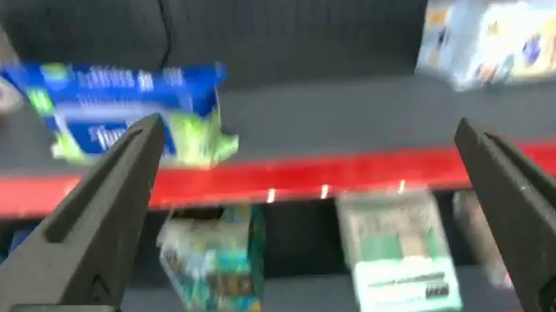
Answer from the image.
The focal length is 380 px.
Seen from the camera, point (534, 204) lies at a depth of 0.085 metres.
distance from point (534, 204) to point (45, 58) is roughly 0.739 metres
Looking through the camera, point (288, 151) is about 0.398 metres away.
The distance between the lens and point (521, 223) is 0.089 metres.
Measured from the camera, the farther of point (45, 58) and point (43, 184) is point (45, 58).
